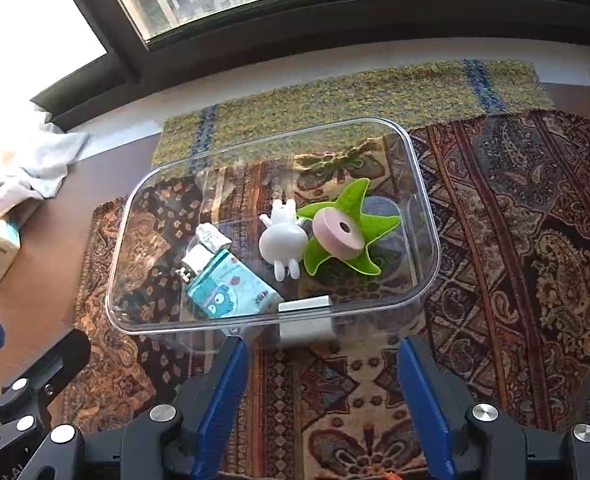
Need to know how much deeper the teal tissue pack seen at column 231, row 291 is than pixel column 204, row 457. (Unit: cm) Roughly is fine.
22cm
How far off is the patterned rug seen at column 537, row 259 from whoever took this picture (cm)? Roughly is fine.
28cm
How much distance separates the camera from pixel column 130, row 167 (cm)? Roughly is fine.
44cm
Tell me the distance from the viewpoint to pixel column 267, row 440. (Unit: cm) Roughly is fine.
24cm
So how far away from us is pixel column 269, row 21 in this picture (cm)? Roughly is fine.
49cm
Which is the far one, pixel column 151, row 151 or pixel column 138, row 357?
Pixel column 151, row 151
